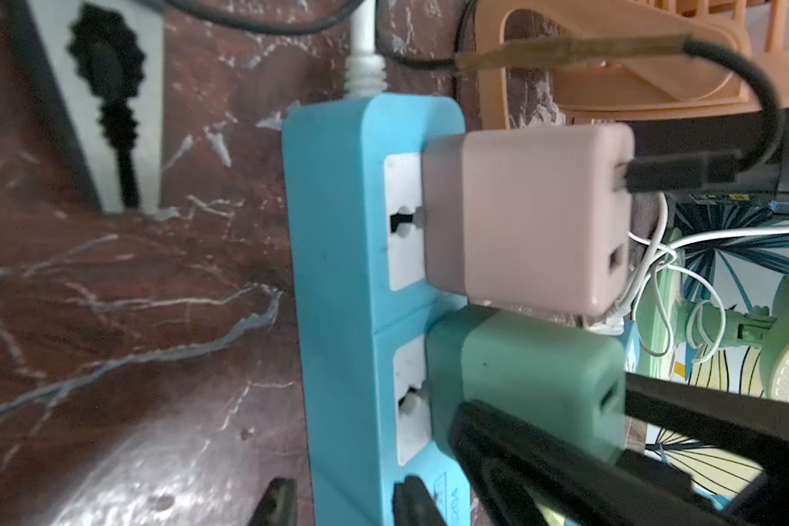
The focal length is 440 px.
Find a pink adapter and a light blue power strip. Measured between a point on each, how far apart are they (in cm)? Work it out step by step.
Pink adapter: pixel (526, 215), depth ≈ 10.4 cm
Light blue power strip: pixel (341, 278), depth ≈ 11.9 cm
Offset in the image plane ≈ 4.6 cm
Depth offset = 11.9 - 10.4 = 1.5 cm
Straight-line distance = sqrt(offset in the image plane^2 + depth offset^2) = sqrt(4.6^2 + 1.5^2) = 4.8 cm
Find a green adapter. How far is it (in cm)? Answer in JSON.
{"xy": [532, 372], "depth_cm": 10.7}
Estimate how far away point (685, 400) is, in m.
0.111
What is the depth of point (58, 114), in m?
0.077
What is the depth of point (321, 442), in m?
0.136
